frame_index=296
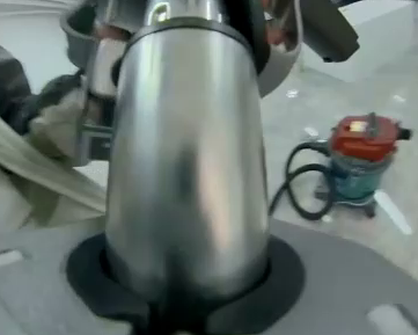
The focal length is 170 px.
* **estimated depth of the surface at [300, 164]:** 112.9 cm
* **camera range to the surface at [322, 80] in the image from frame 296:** 155.4 cm
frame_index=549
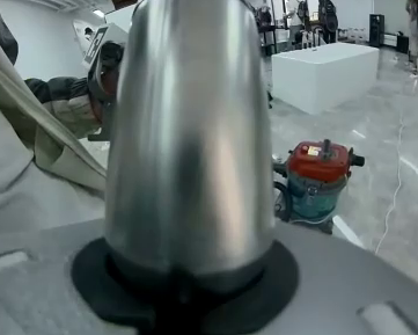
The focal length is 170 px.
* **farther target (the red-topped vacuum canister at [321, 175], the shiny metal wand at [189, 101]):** the red-topped vacuum canister
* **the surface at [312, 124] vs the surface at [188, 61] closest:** the surface at [188, 61]
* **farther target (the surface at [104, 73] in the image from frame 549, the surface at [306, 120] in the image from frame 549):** the surface at [306, 120] in the image from frame 549
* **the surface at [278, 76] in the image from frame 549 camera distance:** 190.6 cm
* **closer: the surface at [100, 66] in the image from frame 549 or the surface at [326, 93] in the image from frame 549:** the surface at [100, 66] in the image from frame 549
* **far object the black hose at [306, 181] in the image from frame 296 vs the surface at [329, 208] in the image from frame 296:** the black hose at [306, 181] in the image from frame 296
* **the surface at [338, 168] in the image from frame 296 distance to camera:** 72.4 cm
